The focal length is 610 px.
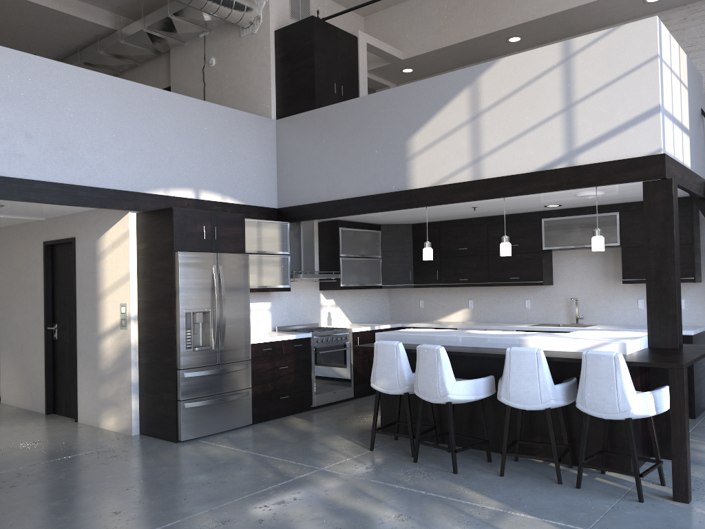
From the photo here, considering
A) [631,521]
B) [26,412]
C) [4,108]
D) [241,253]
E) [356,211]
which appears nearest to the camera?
[631,521]

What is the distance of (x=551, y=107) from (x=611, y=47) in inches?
25.6

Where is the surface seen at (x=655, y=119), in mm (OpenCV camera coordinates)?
(2402, -1222, 4835)

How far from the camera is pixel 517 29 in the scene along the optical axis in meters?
7.73

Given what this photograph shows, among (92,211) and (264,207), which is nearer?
(92,211)

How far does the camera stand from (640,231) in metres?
6.76

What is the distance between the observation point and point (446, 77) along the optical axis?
6041 millimetres

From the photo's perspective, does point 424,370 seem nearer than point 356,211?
Yes

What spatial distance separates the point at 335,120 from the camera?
696 cm

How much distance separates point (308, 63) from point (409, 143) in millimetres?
1879

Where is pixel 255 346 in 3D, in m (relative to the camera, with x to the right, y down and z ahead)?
(-1.01, 0.75, 6.35)

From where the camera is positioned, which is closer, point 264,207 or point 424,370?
point 424,370

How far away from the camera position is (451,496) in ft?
13.3

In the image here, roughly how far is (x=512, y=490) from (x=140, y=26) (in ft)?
24.5

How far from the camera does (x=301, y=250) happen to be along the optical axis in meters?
7.47

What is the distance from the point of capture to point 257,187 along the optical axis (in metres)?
7.31

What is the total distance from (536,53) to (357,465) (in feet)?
12.7

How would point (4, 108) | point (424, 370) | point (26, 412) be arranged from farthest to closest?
point (26, 412), point (4, 108), point (424, 370)

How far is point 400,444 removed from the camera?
5.41 metres

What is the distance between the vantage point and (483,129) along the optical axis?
5.79 m

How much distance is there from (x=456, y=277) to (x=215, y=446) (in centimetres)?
409

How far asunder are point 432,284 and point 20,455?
5282mm

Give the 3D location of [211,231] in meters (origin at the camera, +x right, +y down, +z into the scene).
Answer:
(-1.39, -0.41, 6.00)
